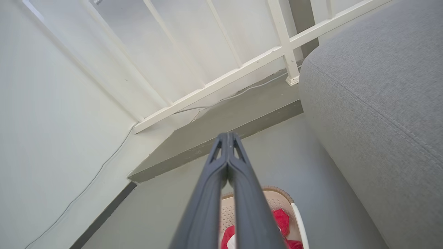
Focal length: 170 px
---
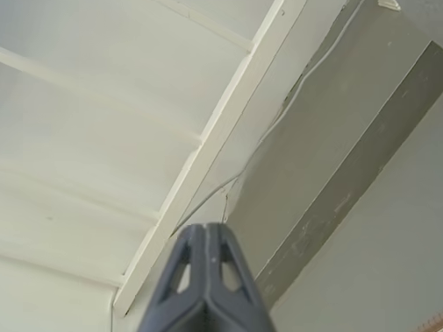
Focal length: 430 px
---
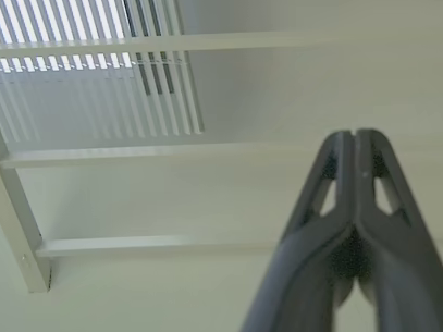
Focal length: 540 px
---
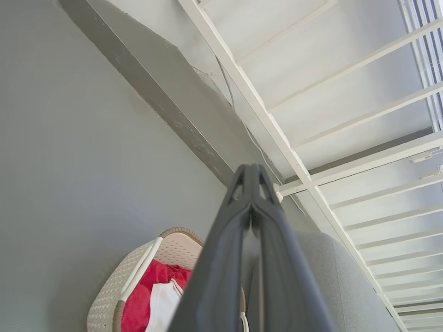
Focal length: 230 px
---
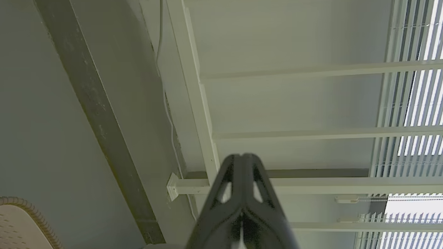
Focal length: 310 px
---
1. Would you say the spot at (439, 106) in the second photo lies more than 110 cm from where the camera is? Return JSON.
{"value": false}
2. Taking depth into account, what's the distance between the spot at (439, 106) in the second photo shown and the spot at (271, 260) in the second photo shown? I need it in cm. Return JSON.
{"value_cm": 37.2}
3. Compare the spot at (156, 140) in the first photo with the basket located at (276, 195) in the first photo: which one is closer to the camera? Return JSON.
{"value": "basket located at (276, 195) in the first photo"}
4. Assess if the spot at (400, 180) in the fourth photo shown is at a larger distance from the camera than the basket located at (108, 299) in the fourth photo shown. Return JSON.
{"value": true}
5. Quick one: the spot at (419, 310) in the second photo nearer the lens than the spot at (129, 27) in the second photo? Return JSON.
{"value": true}
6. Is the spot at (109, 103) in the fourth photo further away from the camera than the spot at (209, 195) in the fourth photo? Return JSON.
{"value": false}
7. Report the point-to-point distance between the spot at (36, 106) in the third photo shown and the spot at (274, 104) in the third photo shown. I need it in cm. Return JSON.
{"value_cm": 46.1}
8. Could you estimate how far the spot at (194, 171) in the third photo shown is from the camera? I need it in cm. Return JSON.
{"value_cm": 112.8}
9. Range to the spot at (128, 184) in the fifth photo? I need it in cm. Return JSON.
{"value_cm": 85.7}
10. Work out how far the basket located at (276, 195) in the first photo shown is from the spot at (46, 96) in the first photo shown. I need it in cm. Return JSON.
{"value_cm": 94.5}
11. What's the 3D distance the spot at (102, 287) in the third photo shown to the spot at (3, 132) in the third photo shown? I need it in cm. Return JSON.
{"value_cm": 35.3}
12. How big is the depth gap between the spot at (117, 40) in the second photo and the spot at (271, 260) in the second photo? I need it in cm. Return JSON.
{"value_cm": 15.2}
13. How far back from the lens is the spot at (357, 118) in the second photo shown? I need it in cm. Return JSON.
{"value_cm": 72.8}
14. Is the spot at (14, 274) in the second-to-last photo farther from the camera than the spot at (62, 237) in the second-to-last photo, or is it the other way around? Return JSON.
{"value": "spot at (62, 237) in the second-to-last photo"}
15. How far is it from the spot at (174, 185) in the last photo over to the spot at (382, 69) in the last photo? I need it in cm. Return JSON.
{"value_cm": 71.3}
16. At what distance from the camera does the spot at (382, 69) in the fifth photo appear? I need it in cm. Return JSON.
{"value_cm": 72.3}
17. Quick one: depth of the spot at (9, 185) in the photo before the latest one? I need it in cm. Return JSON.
{"value_cm": 39.0}
